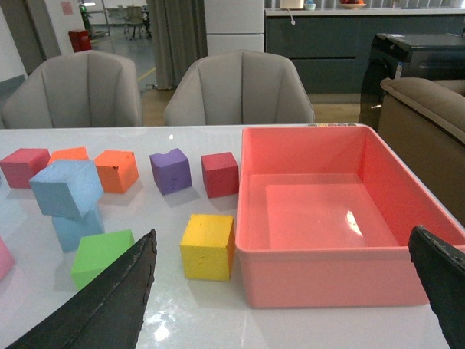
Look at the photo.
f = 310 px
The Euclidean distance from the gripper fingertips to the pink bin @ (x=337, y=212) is 0.447 meters.
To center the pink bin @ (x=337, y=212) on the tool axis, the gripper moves 0.147 meters right and 0.254 meters down.
